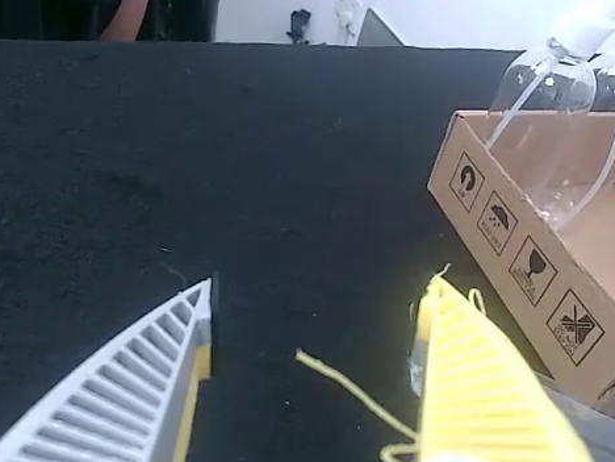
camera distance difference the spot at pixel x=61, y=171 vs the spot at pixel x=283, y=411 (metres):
0.087
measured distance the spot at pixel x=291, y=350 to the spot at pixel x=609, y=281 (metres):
0.179
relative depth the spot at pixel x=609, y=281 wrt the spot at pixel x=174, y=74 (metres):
-0.107
